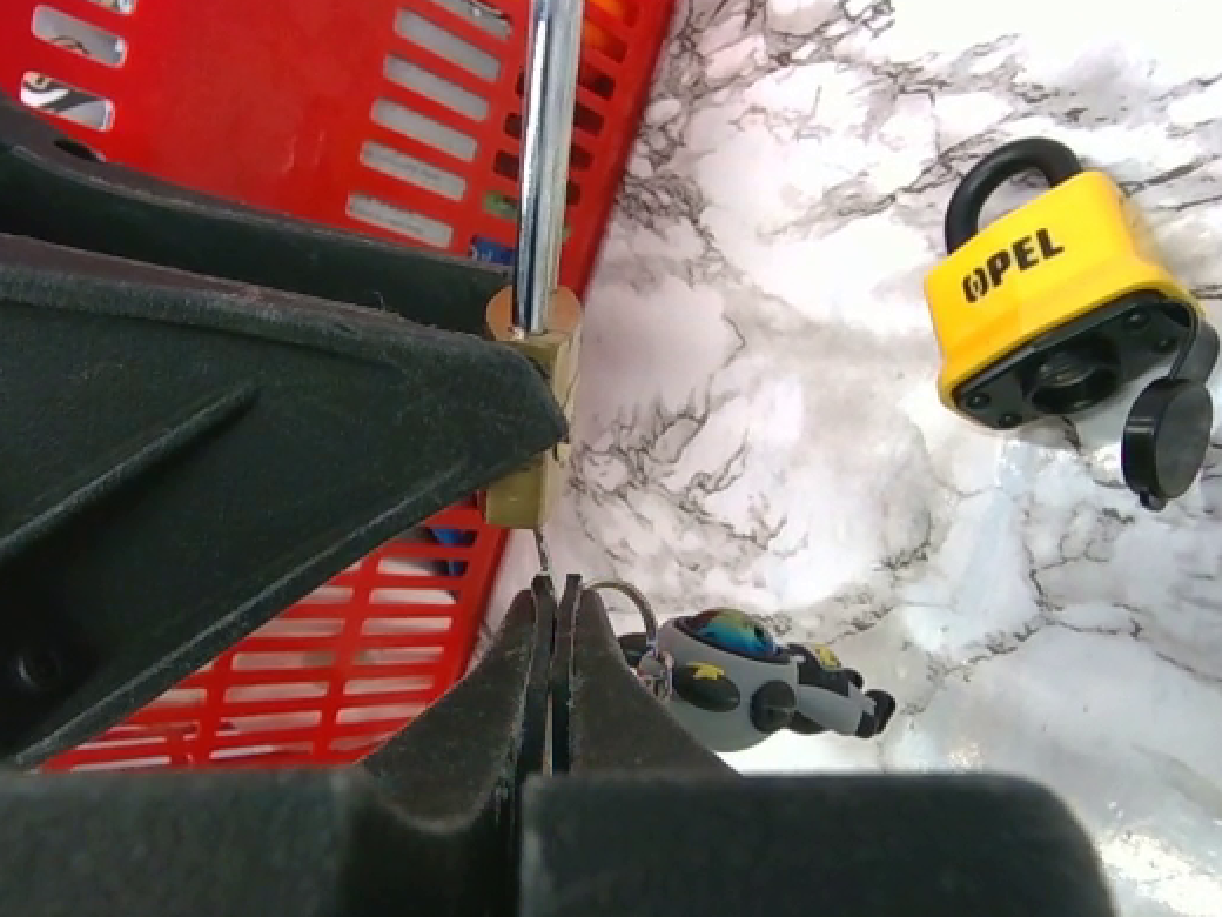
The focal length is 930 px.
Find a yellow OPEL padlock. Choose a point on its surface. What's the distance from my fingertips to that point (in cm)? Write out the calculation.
Where the fingertips would meet: pixel (562, 618), depth ≈ 14.9 cm
Yellow OPEL padlock: pixel (1056, 304), depth ≈ 18.2 cm
Forward = object depth - fingertip depth = 18.2 - 14.9 = 3.3 cm
Right of the fingertips ≈ 9.6 cm
Down from the fingertips ≈ -5.8 cm
Total distance = sqrt(forward^2 + right^2 + down^2) = sqrt(3.3^2 + 9.6^2 + (-5.8)^2) = 11.7 cm
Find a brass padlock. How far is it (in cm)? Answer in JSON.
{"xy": [518, 501], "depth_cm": 12.2}
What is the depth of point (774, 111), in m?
0.310
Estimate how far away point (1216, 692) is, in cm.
17.3
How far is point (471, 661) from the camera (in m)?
0.436
